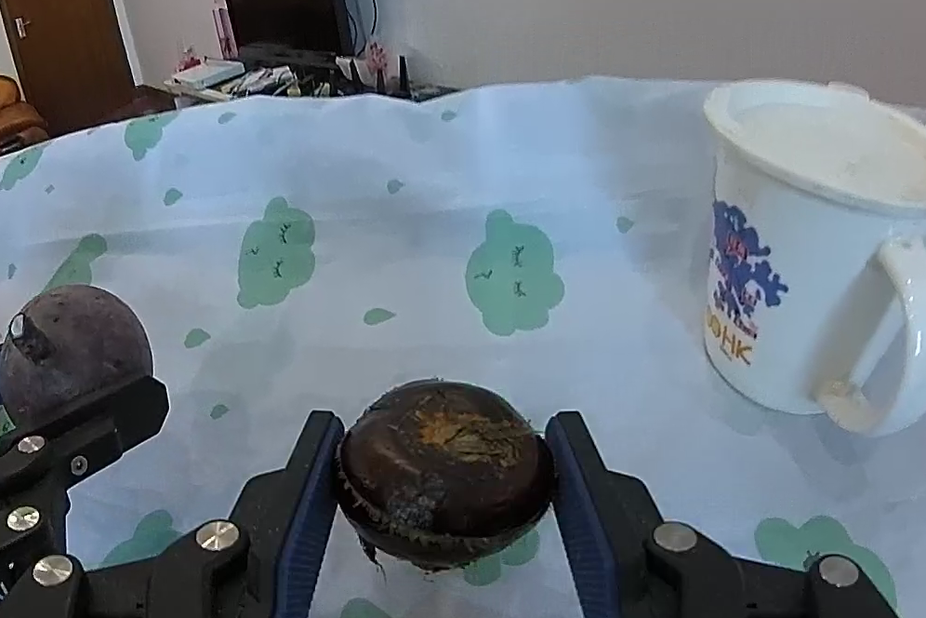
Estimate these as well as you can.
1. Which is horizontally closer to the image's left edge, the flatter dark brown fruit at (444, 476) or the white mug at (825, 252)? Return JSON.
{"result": "the flatter dark brown fruit"}
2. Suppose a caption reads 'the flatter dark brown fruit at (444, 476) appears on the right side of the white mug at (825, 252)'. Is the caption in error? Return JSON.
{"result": "yes"}
